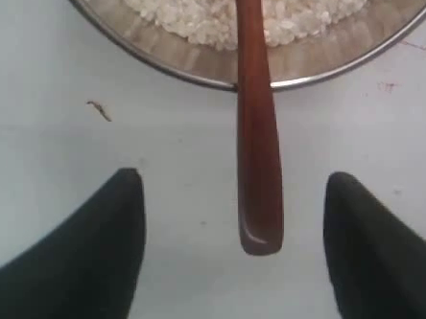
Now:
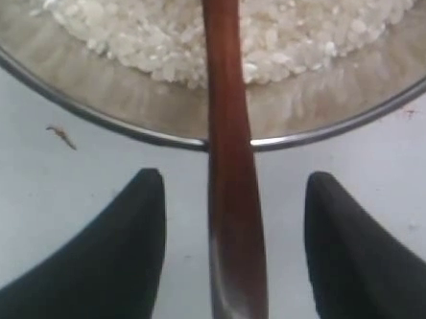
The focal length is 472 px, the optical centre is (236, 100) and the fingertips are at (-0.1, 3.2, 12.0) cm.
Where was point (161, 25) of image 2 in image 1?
out of view
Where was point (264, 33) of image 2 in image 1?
[274, 4]
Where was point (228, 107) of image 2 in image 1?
[254, 51]
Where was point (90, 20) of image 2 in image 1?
out of view
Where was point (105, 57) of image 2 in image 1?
[153, 25]
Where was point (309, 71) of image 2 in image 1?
[309, 36]
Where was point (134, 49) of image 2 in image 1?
[176, 18]
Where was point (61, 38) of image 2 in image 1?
[122, 9]
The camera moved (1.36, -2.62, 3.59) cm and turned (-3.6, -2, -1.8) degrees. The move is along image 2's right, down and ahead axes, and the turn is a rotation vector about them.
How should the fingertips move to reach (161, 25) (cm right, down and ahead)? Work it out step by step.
In image 1: out of view, so can't triangulate
Depth: about 13.0 cm
Right of the camera = (x - centre x) * depth / focal length = (161 - 236) * 13.0 / 472 = -2.1 cm
Down from the camera = (y - centre y) * depth / focal length = (25 - 100) * 13.0 / 472 = -2.1 cm
From the fingertips = (right, down, depth) - fingertips = (-2.1, -2.1, 13.0) - (-0.1, 3.2, 12.0) = (-2.0, -5.3, 1.0) cm
Would the fingertips close on that exact spot? no
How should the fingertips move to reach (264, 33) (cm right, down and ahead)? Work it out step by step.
In image 1: (274, 4)
Lens distortion: small
Corrected for the turn = (274, 4) rotated by (3.6, 2, 1.8) degrees = (295, -26)
Parallax in y = -26 - 33 = -59 px
Pixels from centre = -26 - 100 = -126 px
Depth = (focal length * move down - pixels from centre * move ahead) / parallax = (472 * (-2.62) - (-126) * 3.59) / (-59) = (-1236.64 - (-452.34)) / (-59) = -784.3 / (-59) = 13.3 cm
Right of the camera = (x - centre x) * depth / focal length = (264 - 236) * 13.3 / 472 = 0.8 cm
Down from the camera = (y - centre y) * depth / focal length = (33 - 100) * 13.3 / 472 = -1.9 cm
From the fingertips = (right, down, depth) - fingertips = (0.8, -1.9, 13.3) - (-0.1, 3.2, 12.0) = (0.9, -5.1, 1.3) cm
Would the fingertips close on that exact spot? no
